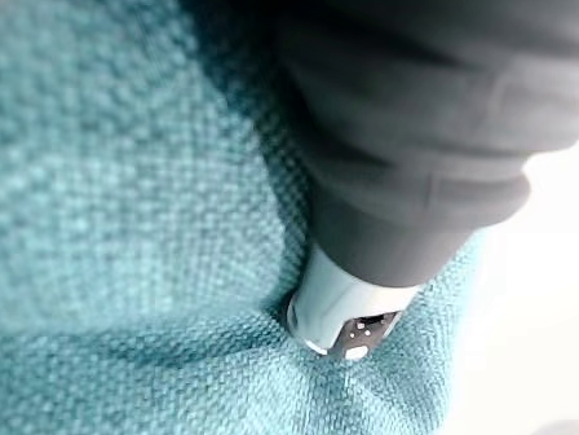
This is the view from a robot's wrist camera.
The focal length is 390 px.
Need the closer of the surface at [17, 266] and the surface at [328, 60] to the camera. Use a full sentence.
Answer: Looking at the surface at [17, 266] and the surface at [328, 60], what sits nearer the lens is the surface at [328, 60].
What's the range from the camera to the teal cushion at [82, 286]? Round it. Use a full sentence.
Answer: The teal cushion at [82, 286] lies at roughly 4 inches from the camera.
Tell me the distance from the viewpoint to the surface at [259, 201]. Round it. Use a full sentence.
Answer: Looking through the camera, the surface at [259, 201] is about 3 inches away.
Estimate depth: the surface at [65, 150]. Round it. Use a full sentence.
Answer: The surface at [65, 150] appears at a camera distance of 4 inches.
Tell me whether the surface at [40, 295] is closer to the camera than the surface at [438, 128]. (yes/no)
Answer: no
